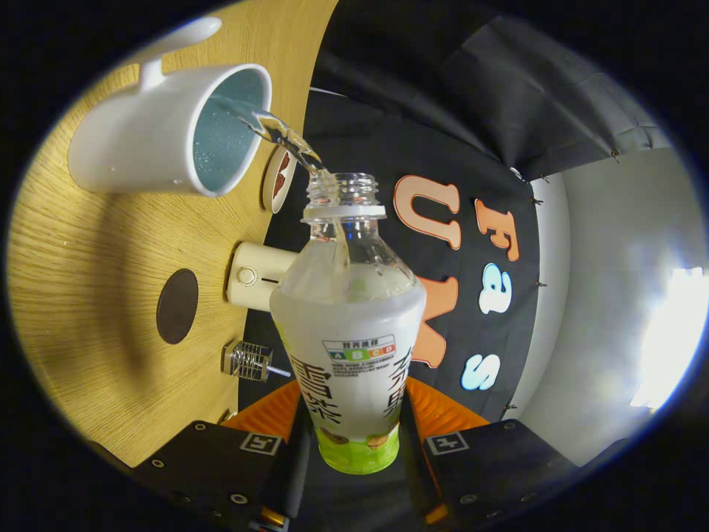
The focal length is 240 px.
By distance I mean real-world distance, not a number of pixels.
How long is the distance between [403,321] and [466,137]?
1.221 meters

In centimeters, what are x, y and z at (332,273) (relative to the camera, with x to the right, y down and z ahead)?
(-0.7, 0.3, 7.6)

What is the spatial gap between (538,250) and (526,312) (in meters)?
0.423

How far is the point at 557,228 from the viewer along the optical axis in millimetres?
1231

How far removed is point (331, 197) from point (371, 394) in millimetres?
86

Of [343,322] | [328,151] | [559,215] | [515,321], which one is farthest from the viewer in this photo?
[559,215]

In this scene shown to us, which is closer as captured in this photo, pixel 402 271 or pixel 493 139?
pixel 402 271

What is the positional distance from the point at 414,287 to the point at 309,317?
0.037 m

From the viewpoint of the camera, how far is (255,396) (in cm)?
57.7

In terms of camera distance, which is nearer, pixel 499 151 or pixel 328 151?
pixel 328 151

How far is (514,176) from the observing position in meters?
1.080

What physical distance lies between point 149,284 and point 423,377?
31.71 inches

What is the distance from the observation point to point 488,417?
82.1 cm

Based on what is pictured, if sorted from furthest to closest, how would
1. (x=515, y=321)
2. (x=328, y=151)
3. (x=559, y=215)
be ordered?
(x=559, y=215)
(x=515, y=321)
(x=328, y=151)

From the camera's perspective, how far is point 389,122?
0.840 metres

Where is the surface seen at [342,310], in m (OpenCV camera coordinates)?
(-0.004, 0.015, 0.069)

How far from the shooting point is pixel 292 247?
0.668 m

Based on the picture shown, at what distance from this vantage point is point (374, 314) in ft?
0.228

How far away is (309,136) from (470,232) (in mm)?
733

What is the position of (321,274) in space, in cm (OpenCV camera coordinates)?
(-1.1, 0.3, 7.7)

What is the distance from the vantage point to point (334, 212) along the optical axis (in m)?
0.080

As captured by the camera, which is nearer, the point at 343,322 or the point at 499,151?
the point at 343,322

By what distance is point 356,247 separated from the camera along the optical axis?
0.267ft
